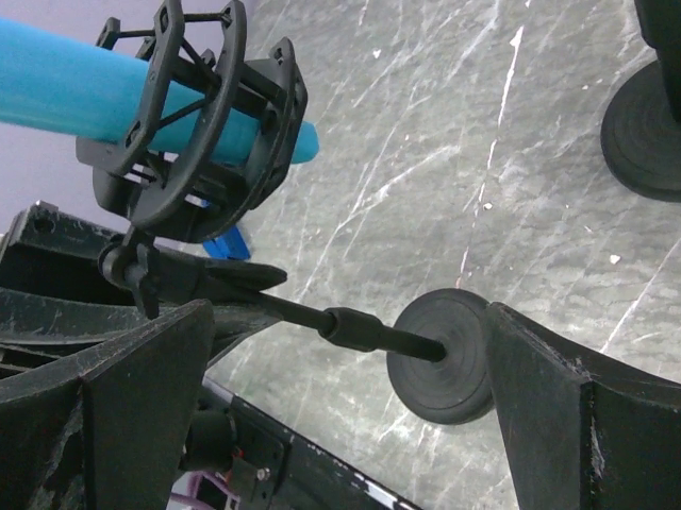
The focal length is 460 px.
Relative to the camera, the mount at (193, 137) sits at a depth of 15.6 cm.
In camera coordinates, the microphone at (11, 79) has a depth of 13.6 cm.
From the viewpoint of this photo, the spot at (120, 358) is 9.7 cm away.
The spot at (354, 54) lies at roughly 57.1 cm from the camera.
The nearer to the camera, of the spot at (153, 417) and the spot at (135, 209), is the spot at (153, 417).
